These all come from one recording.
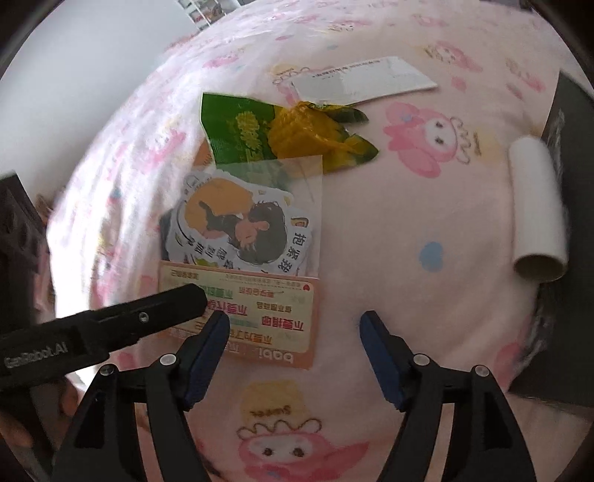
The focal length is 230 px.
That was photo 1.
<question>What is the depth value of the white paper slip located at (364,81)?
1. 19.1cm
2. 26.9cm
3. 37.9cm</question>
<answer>1. 19.1cm</answer>
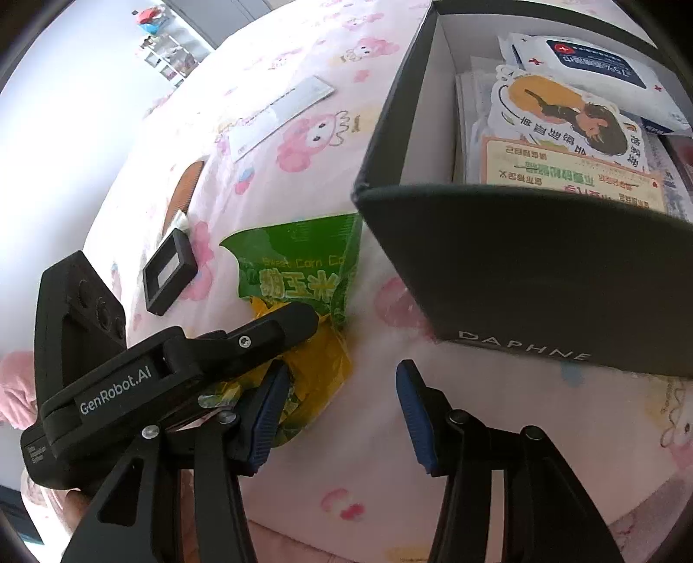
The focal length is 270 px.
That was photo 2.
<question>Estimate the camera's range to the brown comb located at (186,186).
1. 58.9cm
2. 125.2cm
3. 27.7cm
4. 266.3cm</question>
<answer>3. 27.7cm</answer>
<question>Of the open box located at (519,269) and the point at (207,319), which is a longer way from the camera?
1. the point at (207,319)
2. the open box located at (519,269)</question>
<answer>1. the point at (207,319)</answer>
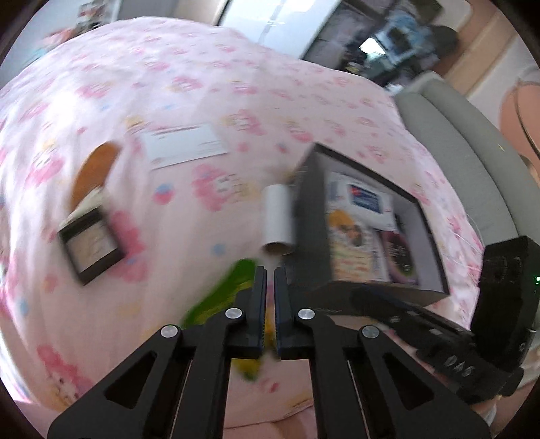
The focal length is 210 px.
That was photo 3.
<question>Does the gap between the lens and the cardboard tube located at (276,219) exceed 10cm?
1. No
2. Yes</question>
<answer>2. Yes</answer>
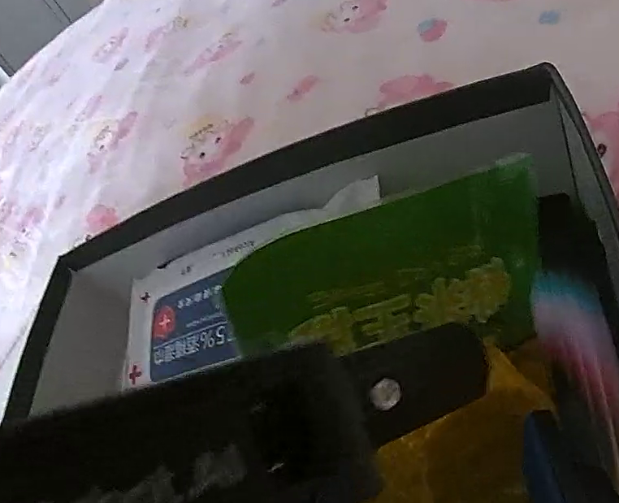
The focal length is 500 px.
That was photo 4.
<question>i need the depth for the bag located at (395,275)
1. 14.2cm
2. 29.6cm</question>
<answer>1. 14.2cm</answer>
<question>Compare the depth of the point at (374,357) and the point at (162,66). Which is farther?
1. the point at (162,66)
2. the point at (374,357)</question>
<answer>1. the point at (162,66)</answer>
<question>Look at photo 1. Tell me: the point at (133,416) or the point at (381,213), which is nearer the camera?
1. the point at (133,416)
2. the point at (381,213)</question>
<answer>1. the point at (133,416)</answer>
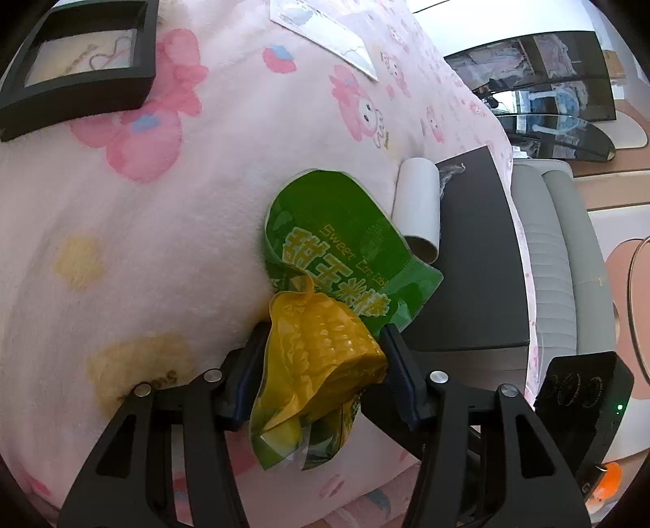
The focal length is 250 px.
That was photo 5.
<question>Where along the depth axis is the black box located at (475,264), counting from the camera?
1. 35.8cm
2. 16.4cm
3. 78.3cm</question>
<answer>2. 16.4cm</answer>
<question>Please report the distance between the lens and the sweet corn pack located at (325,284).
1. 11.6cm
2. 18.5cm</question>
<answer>1. 11.6cm</answer>
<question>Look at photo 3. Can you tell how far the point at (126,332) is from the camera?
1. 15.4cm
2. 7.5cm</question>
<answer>1. 15.4cm</answer>
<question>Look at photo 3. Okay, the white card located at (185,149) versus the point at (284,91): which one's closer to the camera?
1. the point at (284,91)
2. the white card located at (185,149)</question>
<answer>2. the white card located at (185,149)</answer>
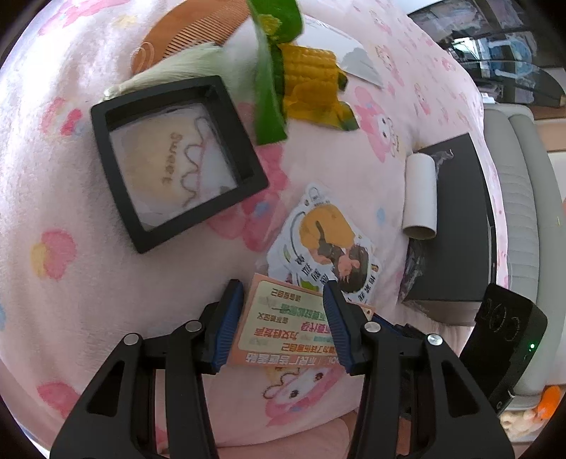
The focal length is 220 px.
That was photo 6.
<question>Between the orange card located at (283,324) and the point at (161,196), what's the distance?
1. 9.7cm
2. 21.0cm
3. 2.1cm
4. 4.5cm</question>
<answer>1. 9.7cm</answer>
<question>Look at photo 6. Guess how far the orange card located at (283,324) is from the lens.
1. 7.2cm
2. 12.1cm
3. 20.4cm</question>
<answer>2. 12.1cm</answer>
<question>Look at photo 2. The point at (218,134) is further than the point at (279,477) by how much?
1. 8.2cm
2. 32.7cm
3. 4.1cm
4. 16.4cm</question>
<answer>4. 16.4cm</answer>
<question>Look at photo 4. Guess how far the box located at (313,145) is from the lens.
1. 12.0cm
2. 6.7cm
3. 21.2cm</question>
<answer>3. 21.2cm</answer>
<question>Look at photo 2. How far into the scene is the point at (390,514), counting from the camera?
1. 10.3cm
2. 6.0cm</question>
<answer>1. 10.3cm</answer>
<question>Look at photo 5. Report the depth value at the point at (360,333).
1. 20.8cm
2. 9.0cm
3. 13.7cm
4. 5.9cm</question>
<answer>2. 9.0cm</answer>
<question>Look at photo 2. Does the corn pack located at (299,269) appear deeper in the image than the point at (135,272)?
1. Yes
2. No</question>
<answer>2. No</answer>
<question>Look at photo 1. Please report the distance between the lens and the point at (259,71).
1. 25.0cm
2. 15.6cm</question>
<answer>1. 25.0cm</answer>
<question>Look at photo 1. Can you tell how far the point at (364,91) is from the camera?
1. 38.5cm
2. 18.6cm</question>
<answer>2. 18.6cm</answer>
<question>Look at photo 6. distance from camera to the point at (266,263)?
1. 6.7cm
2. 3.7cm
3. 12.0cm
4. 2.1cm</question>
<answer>3. 12.0cm</answer>
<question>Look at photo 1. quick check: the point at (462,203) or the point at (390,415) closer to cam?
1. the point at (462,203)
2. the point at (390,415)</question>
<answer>2. the point at (390,415)</answer>
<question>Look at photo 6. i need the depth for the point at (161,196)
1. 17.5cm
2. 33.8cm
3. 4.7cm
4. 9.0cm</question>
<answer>4. 9.0cm</answer>
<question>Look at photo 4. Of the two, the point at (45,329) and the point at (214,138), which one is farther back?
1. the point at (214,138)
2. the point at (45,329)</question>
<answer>1. the point at (214,138)</answer>
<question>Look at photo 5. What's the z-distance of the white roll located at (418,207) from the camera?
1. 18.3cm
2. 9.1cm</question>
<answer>1. 18.3cm</answer>
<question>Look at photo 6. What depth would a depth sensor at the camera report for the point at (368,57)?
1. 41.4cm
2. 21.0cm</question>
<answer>2. 21.0cm</answer>
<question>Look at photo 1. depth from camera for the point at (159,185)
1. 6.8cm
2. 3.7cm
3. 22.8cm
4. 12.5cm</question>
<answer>3. 22.8cm</answer>
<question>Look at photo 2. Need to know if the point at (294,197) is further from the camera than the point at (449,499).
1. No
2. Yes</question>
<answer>2. Yes</answer>
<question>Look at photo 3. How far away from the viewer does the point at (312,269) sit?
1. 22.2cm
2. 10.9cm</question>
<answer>1. 22.2cm</answer>
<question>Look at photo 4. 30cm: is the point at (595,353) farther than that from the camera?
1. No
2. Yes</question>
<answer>1. No</answer>
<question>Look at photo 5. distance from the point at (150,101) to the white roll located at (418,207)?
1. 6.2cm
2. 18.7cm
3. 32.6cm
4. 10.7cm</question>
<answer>2. 18.7cm</answer>
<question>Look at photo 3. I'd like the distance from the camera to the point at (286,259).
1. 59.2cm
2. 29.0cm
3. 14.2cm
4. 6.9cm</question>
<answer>2. 29.0cm</answer>
